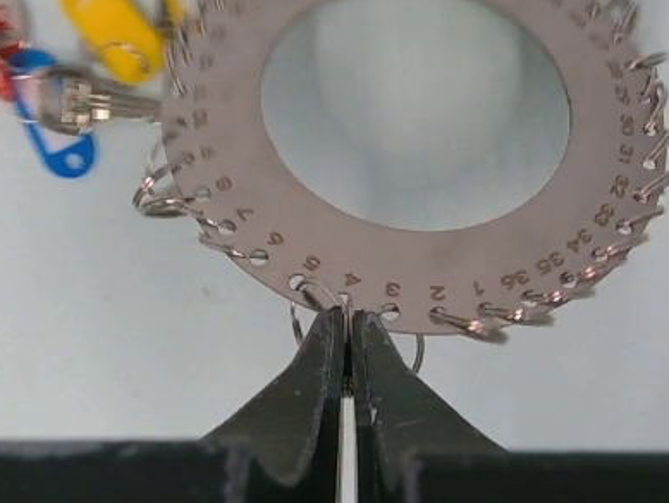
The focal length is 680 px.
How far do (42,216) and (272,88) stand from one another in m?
0.103

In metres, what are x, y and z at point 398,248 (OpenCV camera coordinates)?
(0.020, -0.001, 0.213)

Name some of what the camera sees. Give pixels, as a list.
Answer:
- keyring (590, 161)

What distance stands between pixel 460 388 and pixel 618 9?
0.463ft

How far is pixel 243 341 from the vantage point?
0.846 ft

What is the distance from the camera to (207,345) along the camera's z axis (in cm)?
26.0

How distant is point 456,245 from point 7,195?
0.172 m

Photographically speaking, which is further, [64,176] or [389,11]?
[64,176]

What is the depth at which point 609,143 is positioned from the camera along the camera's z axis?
0.681ft

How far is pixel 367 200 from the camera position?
0.239m

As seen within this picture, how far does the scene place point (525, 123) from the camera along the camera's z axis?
22.6cm

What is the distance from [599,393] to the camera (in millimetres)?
241

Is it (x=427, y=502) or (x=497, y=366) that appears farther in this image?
(x=497, y=366)

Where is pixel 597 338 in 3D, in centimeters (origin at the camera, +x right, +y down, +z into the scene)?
(9.4, 3.1, 23.7)

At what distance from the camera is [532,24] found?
21.2cm

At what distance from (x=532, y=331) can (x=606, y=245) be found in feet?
0.158

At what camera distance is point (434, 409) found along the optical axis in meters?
0.091

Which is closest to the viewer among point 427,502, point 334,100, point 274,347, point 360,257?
point 427,502
